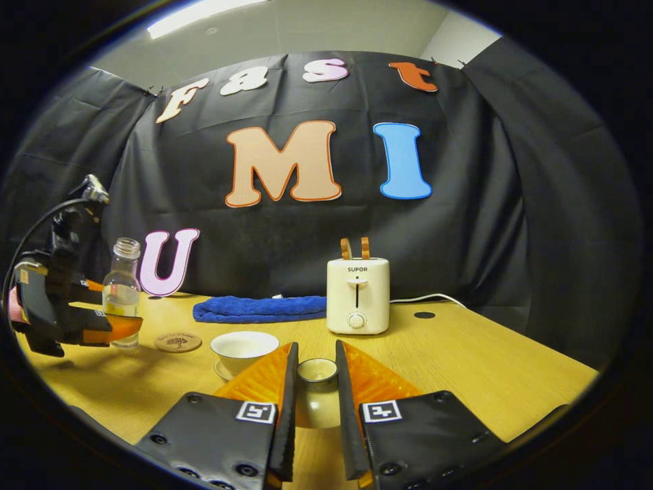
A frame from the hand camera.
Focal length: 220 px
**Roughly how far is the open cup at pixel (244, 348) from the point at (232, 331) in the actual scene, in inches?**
Approximately 8 in.

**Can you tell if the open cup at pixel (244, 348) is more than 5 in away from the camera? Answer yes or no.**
Yes.

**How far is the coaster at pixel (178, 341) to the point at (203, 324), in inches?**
Approximately 5 in.

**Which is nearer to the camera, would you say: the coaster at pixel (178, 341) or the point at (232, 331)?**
The coaster at pixel (178, 341).

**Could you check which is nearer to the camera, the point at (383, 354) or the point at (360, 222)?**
The point at (383, 354).

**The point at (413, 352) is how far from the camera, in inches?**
Approximately 12 in.

